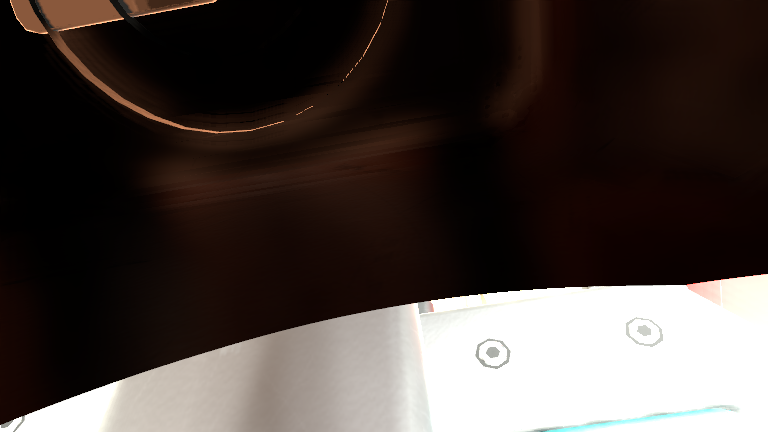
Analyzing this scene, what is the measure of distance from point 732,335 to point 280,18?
352 millimetres

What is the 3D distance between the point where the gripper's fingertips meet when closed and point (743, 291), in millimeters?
195

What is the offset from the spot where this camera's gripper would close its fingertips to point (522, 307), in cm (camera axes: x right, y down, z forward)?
(3.3, 3.5, -8.3)

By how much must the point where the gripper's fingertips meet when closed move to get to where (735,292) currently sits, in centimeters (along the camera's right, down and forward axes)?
(17.5, 5.7, 7.4)

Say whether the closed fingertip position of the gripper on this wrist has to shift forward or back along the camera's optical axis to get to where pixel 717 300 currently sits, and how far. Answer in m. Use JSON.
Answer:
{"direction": "forward", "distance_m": 0.089}

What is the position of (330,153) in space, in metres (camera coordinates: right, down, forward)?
(-0.006, -0.007, 0.056)

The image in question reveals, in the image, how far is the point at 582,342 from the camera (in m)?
0.069

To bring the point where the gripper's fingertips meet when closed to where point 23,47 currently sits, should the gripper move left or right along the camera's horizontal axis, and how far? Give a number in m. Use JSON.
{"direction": "left", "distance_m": 0.029}

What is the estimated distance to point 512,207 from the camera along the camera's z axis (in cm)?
3.1

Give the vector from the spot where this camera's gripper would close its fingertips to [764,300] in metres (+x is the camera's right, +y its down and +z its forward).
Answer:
(0.174, 0.058, 0.055)

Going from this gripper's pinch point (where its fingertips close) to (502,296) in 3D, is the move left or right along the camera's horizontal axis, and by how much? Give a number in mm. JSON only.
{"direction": "right", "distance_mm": 64}

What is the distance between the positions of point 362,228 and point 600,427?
4.7cm

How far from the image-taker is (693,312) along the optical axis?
0.228ft

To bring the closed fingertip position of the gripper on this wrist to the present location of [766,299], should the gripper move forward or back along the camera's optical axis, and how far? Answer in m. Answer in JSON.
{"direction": "forward", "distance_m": 0.054}

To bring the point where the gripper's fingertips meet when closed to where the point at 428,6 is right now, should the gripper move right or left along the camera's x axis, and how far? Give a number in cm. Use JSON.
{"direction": "right", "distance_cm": 1.7}

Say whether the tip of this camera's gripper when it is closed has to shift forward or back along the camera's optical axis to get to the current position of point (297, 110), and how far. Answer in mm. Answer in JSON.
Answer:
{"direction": "back", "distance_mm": 98}

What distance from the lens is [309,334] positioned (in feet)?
0.164

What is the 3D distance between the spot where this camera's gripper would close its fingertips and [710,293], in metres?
0.209

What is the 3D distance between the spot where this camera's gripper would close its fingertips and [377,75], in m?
0.100

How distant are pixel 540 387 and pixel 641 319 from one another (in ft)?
0.060
